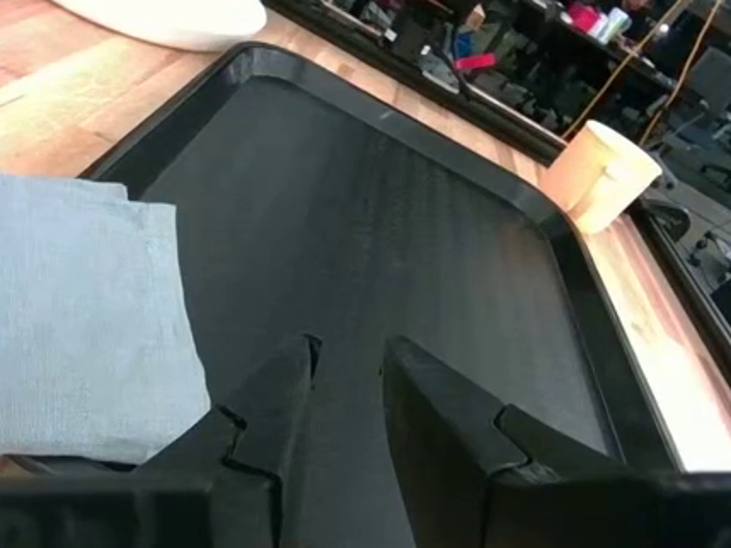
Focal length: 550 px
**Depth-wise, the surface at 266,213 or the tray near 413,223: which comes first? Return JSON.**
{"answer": "surface at 266,213"}

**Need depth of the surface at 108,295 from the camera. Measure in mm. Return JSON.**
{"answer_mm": 212}

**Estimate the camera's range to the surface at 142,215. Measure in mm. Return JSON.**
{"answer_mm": 248}

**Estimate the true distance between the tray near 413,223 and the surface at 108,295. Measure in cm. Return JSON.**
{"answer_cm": 25.2}

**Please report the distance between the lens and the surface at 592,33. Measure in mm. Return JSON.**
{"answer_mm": 3474}

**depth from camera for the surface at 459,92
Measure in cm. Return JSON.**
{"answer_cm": 69.6}

